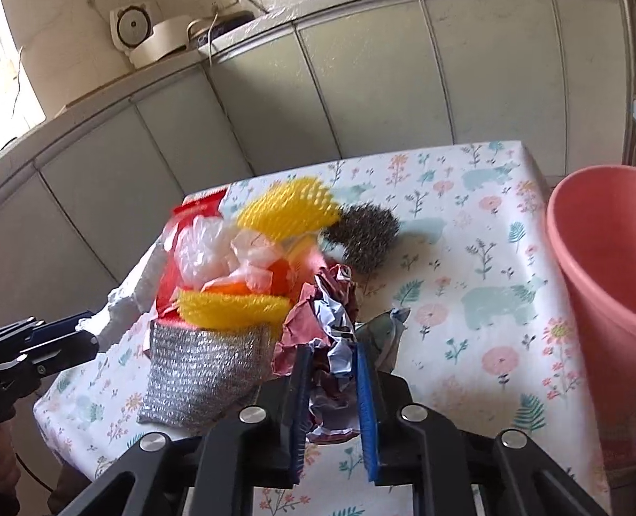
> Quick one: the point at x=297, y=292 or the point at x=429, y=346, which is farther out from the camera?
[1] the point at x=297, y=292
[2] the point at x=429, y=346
[1] the point at x=297, y=292
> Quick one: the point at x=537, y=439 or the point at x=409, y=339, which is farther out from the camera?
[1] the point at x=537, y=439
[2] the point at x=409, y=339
[2] the point at x=409, y=339
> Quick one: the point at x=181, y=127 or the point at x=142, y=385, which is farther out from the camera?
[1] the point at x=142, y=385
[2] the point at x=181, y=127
[2] the point at x=181, y=127
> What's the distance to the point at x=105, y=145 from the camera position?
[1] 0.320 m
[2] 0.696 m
[2] 0.696 m
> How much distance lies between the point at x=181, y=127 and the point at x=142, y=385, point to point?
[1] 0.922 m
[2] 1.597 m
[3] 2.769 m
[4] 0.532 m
[1] 0.922 m
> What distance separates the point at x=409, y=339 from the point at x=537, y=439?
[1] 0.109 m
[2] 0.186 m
[1] 0.109 m
